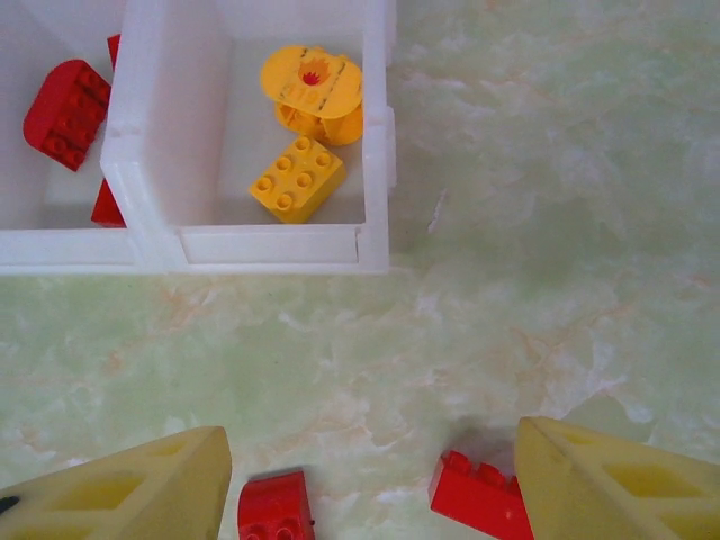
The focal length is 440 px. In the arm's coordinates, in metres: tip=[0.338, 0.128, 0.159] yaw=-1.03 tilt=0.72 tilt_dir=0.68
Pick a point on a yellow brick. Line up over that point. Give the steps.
Yellow brick: pixel (296, 185)
Where the gripper would land: (406, 412)
Error right in the picture ≈ -0.053 m
Error up in the picture ≈ 0.123 m
Picture right, in the arm's axes = (cos(yaw), sin(yaw)) = (cos(-1.03), sin(-1.03)) = (0.515, -0.857)
Picture up, in the arm's axes = (-sin(yaw), cos(yaw)) = (0.857, 0.515)
Move = error right × picture right + error up × picture up = -0.053 × (0.515, -0.857) + 0.123 × (0.857, 0.515) = (0.078, 0.109) m
Target = tip + move = (0.338, 0.128) + (0.078, 0.109) = (0.416, 0.237) m
Distance to move = √(0.078² + 0.109²) = 0.134 m
Lined up to begin with (within 0.02 m)? 0.134 ≥ 0.02, so no
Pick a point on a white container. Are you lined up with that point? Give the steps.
White container: pixel (194, 132)
Where the gripper would land: (406, 412)
Error right in the picture ≈ -0.108 m
Error up in the picture ≈ 0.154 m
Picture right, in the arm's axes = (cos(yaw), sin(yaw)) = (cos(-1.03), sin(-1.03)) = (0.515, -0.857)
Picture up, in the arm's axes = (-sin(yaw), cos(yaw)) = (0.857, 0.515)
Move = error right × picture right + error up × picture up = -0.108 × (0.515, -0.857) + 0.154 × (0.857, 0.515) = (0.076, 0.172) m
Target = tip + move = (0.338, 0.128) + (0.076, 0.172) = (0.414, 0.300) m
Distance to move = √(0.076² + 0.172²) = 0.188 m
Lined up (within 0.02 m)? 0.188 ≥ 0.02, so no
